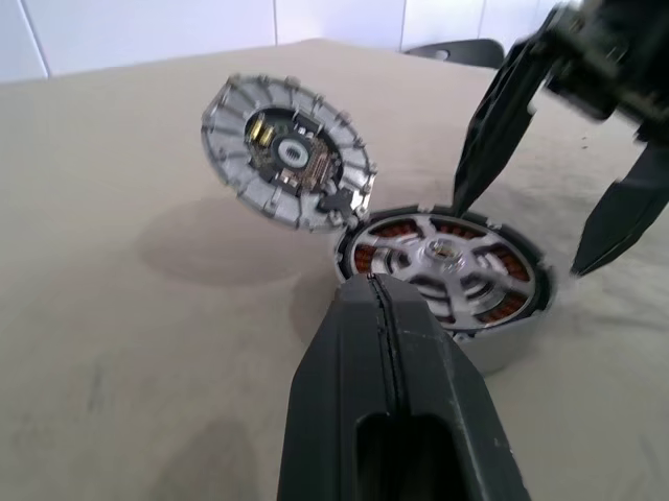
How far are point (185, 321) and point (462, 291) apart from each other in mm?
108

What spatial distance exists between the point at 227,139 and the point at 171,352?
0.08 m

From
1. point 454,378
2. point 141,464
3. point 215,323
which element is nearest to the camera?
point 454,378

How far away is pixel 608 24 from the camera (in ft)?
0.49

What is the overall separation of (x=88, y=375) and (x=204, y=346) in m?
0.04

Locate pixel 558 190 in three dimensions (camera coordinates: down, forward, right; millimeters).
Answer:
(-44, 275, 153)

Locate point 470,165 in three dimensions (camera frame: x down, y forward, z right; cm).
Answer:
(-3.7, 17.0, 5.8)

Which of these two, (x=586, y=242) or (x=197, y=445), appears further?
(x=586, y=242)

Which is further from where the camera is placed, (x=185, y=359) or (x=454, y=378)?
(x=185, y=359)

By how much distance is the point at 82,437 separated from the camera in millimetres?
123

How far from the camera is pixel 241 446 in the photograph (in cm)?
12.1

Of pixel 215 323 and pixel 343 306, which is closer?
pixel 343 306

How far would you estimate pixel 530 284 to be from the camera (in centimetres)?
15.5

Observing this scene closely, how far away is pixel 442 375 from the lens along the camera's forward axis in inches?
2.44

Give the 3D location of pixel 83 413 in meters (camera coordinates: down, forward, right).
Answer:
(0.050, 0.128, -0.078)

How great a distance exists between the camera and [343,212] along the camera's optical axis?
17.5 centimetres

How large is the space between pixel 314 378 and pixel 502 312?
0.334ft

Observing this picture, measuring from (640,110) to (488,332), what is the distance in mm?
114

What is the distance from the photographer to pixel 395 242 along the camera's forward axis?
174mm

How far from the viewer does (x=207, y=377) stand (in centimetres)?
14.1

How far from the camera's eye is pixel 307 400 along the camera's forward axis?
0.06 meters

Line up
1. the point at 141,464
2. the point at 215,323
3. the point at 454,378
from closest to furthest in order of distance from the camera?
the point at 454,378, the point at 141,464, the point at 215,323

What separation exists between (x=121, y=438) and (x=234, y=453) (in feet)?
0.11
